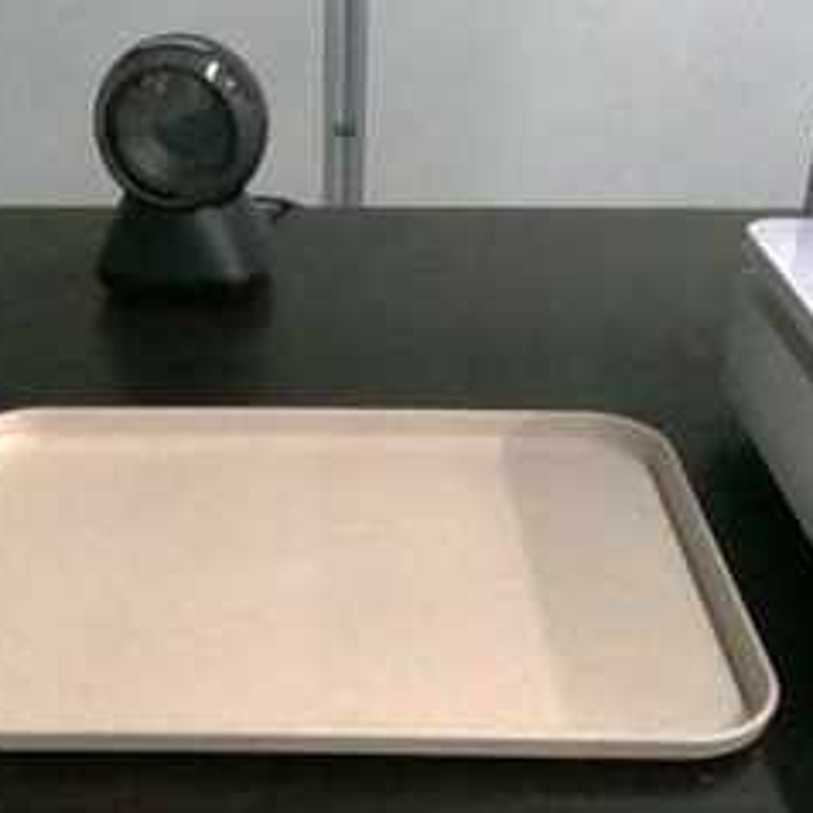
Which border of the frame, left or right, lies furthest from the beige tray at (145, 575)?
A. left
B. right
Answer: B.
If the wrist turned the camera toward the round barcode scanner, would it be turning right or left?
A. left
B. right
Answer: A.
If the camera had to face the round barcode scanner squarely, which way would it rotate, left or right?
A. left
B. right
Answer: A.
